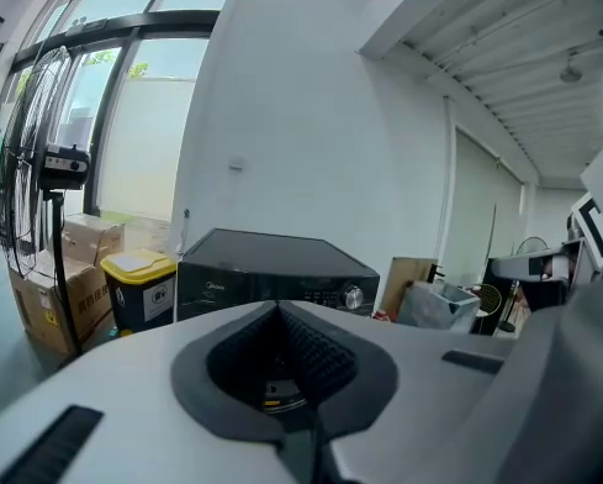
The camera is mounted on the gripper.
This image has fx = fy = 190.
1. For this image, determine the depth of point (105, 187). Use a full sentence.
Relative to the camera, point (105, 187) sits at a depth of 40.5 in.
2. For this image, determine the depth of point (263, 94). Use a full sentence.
Relative to the camera, point (263, 94) sits at a depth of 37.8 in.
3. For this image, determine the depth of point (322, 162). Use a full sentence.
Relative to the camera, point (322, 162) sits at a depth of 46.6 in.
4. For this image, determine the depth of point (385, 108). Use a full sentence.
Relative to the camera, point (385, 108) sits at a depth of 48.0 in.
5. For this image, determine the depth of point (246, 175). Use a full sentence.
Relative to the camera, point (246, 175) sits at a depth of 42.2 in.
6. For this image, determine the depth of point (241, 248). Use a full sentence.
Relative to the camera, point (241, 248) sits at a depth of 24.7 in.
